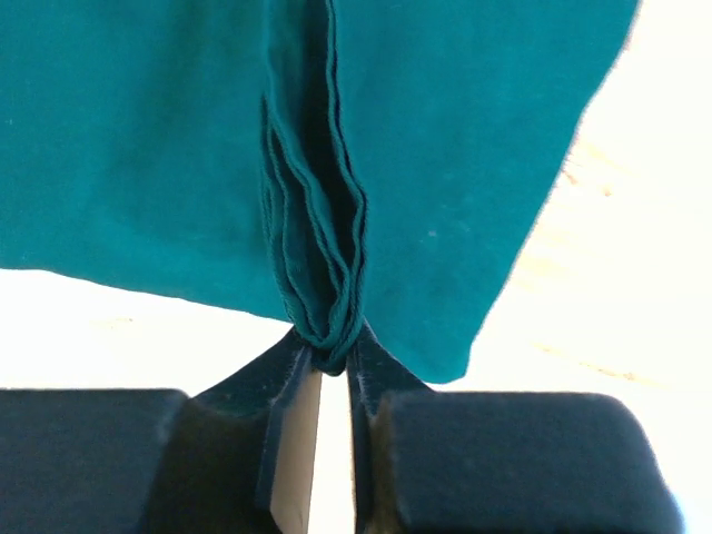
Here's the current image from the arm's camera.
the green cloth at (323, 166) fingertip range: 2 inches
